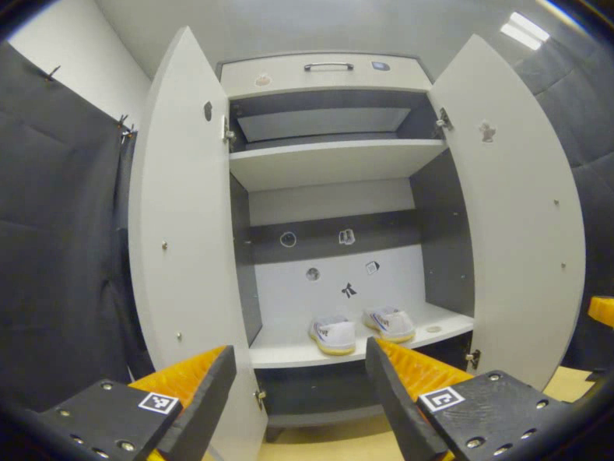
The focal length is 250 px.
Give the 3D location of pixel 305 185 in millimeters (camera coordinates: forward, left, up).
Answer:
(779, 5, 163)

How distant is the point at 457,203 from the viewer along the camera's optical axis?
552 millimetres

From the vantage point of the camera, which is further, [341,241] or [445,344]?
[341,241]

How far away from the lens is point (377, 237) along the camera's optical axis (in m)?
0.783

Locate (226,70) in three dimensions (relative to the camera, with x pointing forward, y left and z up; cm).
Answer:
(51.5, 21.7, 49.6)

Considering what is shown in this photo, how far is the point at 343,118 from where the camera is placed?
700mm

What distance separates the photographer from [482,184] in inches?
17.15

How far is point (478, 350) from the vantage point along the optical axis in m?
0.441

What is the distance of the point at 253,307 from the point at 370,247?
42.2 cm

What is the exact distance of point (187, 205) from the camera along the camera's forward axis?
29.8 centimetres

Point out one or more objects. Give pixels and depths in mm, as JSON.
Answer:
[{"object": "handle", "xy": [328, 66], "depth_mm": 525}]

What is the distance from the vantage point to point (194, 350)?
0.247 m

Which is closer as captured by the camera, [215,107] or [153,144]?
[153,144]

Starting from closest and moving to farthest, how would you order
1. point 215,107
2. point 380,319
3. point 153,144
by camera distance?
point 153,144 → point 215,107 → point 380,319

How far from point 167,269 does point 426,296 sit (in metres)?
0.793

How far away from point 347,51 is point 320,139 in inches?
14.41

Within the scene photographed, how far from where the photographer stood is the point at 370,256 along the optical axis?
0.779m

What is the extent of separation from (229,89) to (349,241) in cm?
61.5
